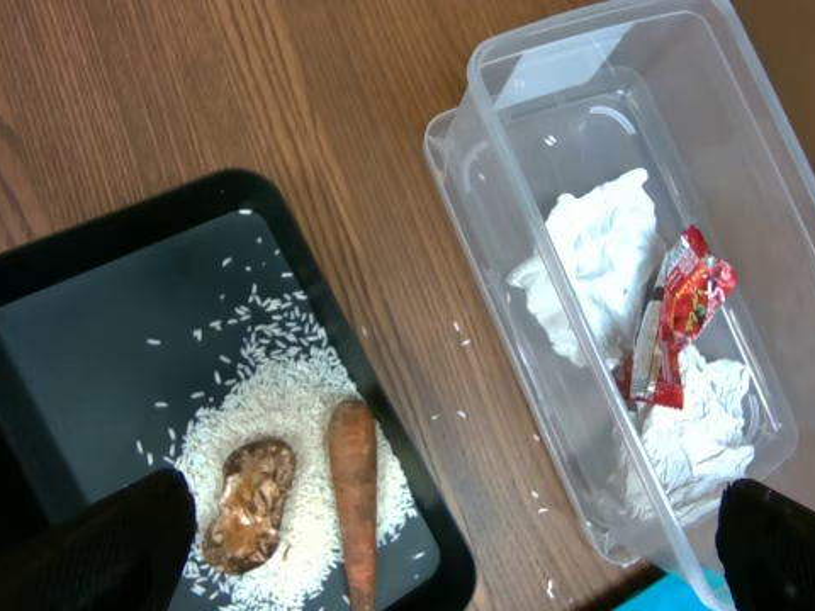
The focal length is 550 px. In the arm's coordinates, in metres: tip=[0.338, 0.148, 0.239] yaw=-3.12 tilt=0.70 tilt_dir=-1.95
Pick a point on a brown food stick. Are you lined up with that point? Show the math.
Brown food stick: pixel (352, 440)
Going straight down, the gripper lands at: (328, 434)
Offset right in the image: about 0.012 m
Offset up in the image: about -0.002 m
Image right, in the arm's axes = (cos(yaw), sin(yaw)) = (cos(-3.12), sin(-3.12)) = (-1.000, -0.022)
Image up, in the arm's axes = (-sin(yaw), cos(yaw)) = (0.022, -1.000)
Move = offset right * image right + offset up * image up = 0.012 * (-1.000, -0.022) + (-0.002) * (0.022, -1.000) = (-0.012, 0.002) m
New position = tip + move = (0.338, 0.148) + (-0.012, 0.002) = (0.326, 0.150) m
Length of the move = sqrt((-0.012)^2 + 0.002^2) = 0.012 m
Lined up (within 0.02 m)? 0.012 < 0.02, so yes
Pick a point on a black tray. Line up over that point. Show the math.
Black tray: pixel (28, 316)
Going straight down, the gripper lands at: (328, 434)
Offset right in the image: about -0.155 m
Offset up in the image: about 0.059 m
Image right, in the arm's axes = (cos(yaw), sin(yaw)) = (cos(-3.12), sin(-3.12)) = (-1.000, -0.022)
Image up, in the arm's axes = (-sin(yaw), cos(yaw)) = (0.022, -1.000)
Move = offset right * image right + offset up * image up = -0.155 * (-1.000, -0.022) + 0.059 * (0.022, -1.000) = (0.156, -0.056) m
New position = tip + move = (0.338, 0.148) + (0.156, -0.056) = (0.494, 0.092) m
Length of the move = sqrt(0.156^2 + (-0.056)^2) = 0.166 m
Lined up before the move (within 0.02 m)? 0.166 >= 0.02, so no
